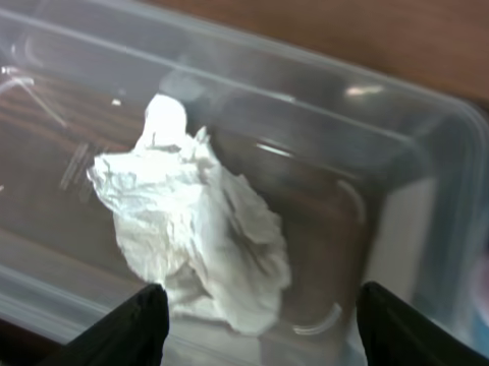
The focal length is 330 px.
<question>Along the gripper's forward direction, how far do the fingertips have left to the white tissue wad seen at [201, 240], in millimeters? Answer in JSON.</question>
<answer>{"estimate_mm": 77}</answer>
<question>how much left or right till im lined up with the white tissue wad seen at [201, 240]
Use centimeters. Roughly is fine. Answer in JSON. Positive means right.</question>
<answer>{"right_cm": -3}</answer>
